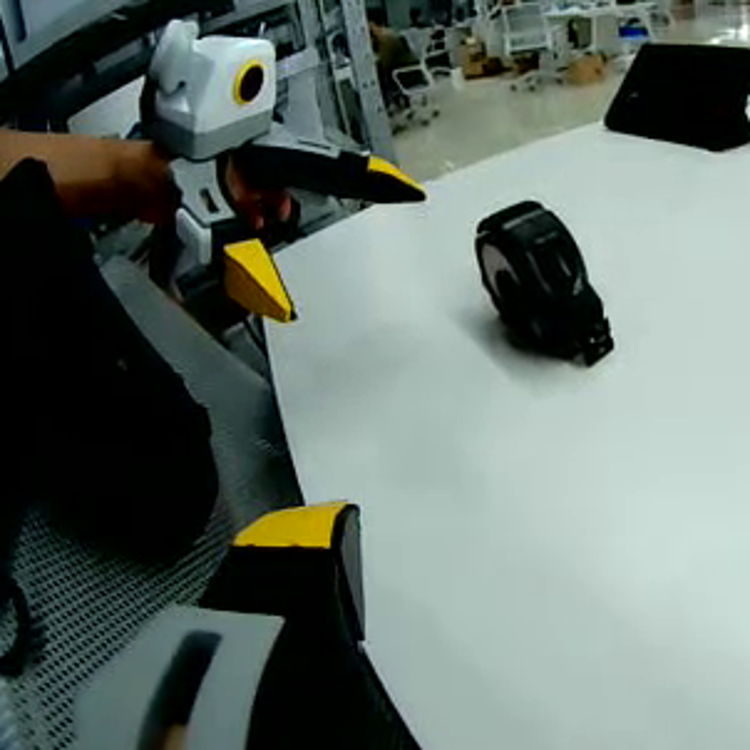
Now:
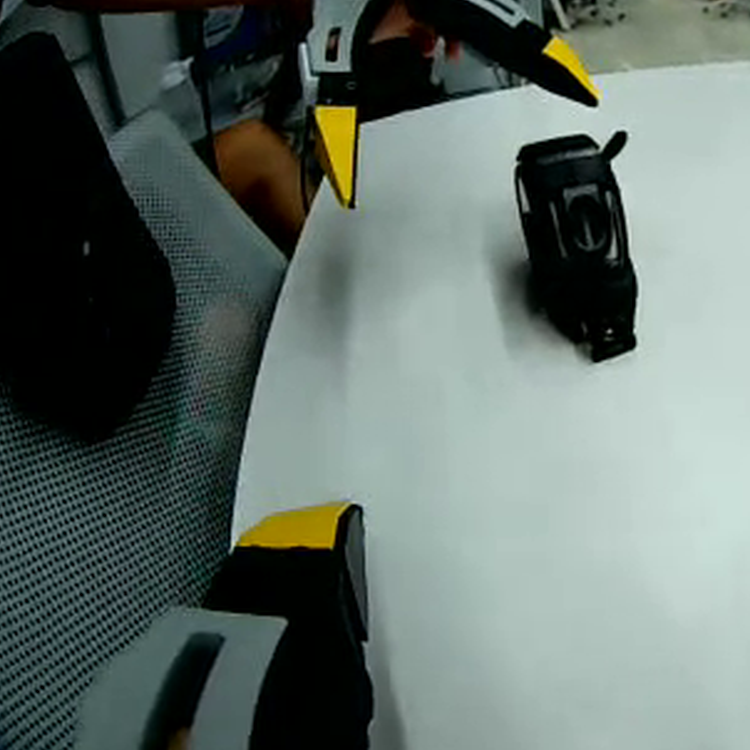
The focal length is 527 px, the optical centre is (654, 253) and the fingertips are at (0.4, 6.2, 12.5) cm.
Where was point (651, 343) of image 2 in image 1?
[624, 345]
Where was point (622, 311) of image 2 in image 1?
[598, 321]
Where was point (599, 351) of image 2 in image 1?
[590, 356]
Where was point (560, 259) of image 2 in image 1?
[544, 293]
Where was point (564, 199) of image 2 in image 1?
[539, 246]
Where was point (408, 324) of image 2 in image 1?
[406, 389]
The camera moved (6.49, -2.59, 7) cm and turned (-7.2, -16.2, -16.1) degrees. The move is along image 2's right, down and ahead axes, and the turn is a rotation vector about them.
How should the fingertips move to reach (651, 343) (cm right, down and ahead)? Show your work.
Match in image 1: (624, 345)
Lens distortion: small
Without the rotation = (624, 345) rotated by (7.2, 16.2, 16.1) degrees = (757, 288)
Disparity in x = 757 - 651 = 106 px
Pixels from centre = 757 - 654 = 103 px
Depth = (focal length * move right - pixels from centre * move ahead) / disparity = (527 * 6.49 - 103 * 7) / 106 = (3420.23 - 721) / 106 = 2699.23 / 106 = 25.5 cm
Right of the camera = (x - centre x) * depth / focal length = (651 - 654) * 25.5 / 527 = -0.1 cm
Down from the camera = (y - centre y) * depth / focal length = (343 - 253) * 25.5 / 527 = 4.4 cm
From the fingertips = (right, down, depth) - fingertips = (-0.1, 4.4, 25.5) - (0.4, 6.2, 12.5) = (-0.5, -1.8, 13.0) cm
Is that point where the fingertips would close? no
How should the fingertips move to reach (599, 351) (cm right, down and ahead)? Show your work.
Match in image 1: (590, 356)
Lens distortion: small
Without the rotation = (590, 356) rotated by (7.2, 16.2, 16.1) degrees = (722, 288)
Disparity in x = 722 - 599 = 123 px
Pixels from centre = 722 - 654 = 68 px
Depth = (focal length * move right - pixels from centre * move ahead) / disparity = (527 * 6.49 - 68 * 7) / 123 = (3420.23 - 476) / 123 = 2944.23 / 123 = 23.9 cm
Right of the camera = (x - centre x) * depth / focal length = (599 - 654) * 23.9 / 527 = -2.5 cm
Down from the camera = (y - centre y) * depth / focal length = (351 - 253) * 23.9 / 527 = 4.4 cm
From the fingertips = (right, down, depth) - fingertips = (-2.5, 4.4, 23.9) - (0.4, 6.2, 12.5) = (-2.9, -1.8, 11.4) cm
Is that point where the fingertips would close? no
